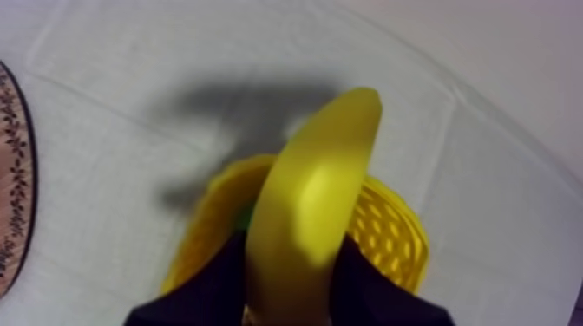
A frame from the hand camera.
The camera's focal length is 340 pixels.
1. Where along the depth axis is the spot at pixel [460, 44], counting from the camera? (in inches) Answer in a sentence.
The camera sees the spot at pixel [460, 44] at a depth of 12.6 inches.
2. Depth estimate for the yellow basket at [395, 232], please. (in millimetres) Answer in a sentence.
In camera coordinates, the yellow basket at [395, 232] has a depth of 267 millimetres.
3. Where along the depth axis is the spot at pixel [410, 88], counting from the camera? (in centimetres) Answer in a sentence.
The z-distance from the camera to the spot at pixel [410, 88] is 35.2 centimetres.
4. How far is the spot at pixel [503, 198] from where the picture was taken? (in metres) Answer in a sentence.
The distance between the lens and the spot at pixel [503, 198] is 0.384 metres.
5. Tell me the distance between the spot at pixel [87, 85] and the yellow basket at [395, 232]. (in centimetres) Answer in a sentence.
The 3D distance between the spot at pixel [87, 85] and the yellow basket at [395, 232] comes to 31.0 centimetres.
